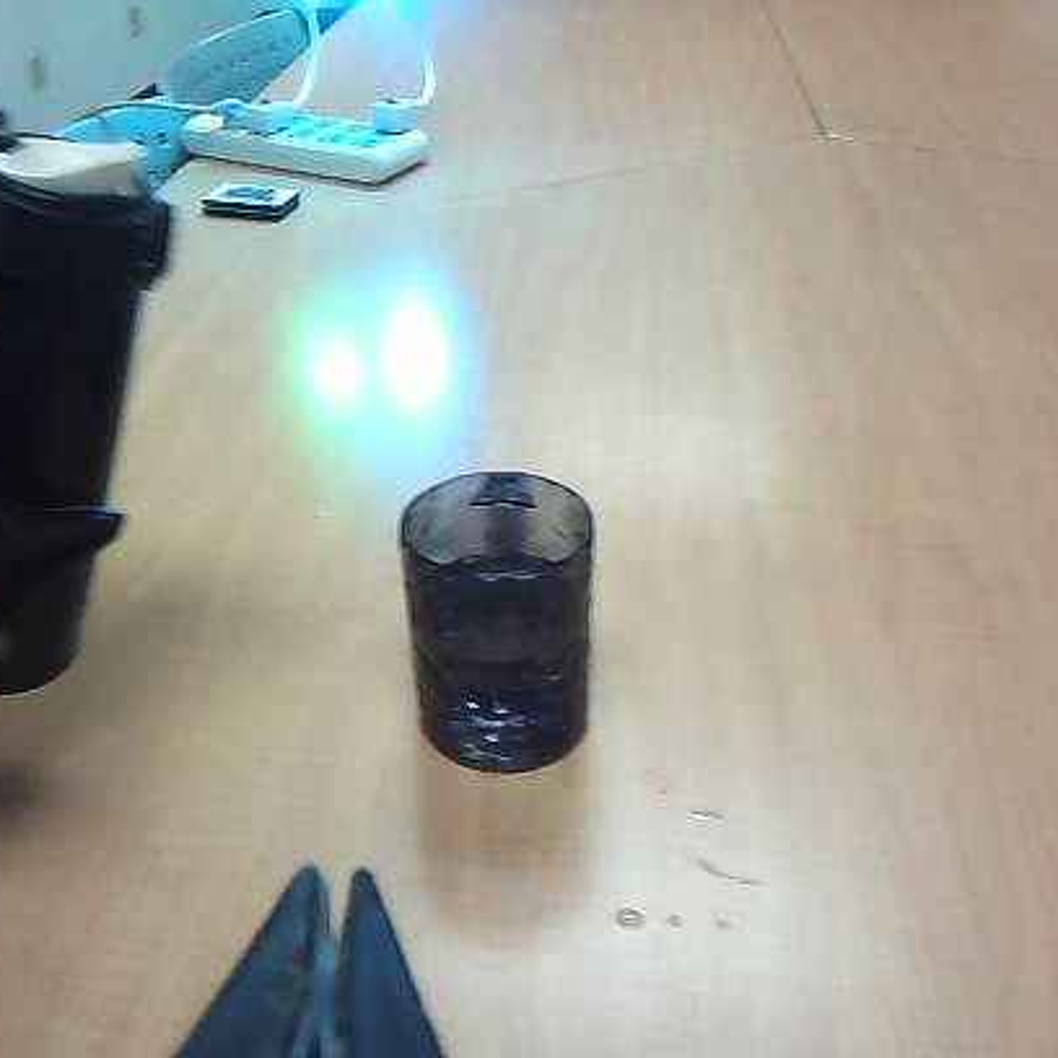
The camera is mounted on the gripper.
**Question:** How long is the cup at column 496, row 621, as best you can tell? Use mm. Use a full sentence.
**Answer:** Tip to tip, the cup at column 496, row 621 measures about 122 millimetres.

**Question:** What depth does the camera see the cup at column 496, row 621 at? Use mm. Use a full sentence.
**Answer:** Looking through the camera, the cup at column 496, row 621 is about 441 millimetres away.

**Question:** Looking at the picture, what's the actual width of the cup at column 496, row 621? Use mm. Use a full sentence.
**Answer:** The width of the cup at column 496, row 621 is 72 millimetres.

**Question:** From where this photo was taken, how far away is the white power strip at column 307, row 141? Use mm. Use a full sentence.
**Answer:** The camera sees the white power strip at column 307, row 141 at a depth of 1245 millimetres.

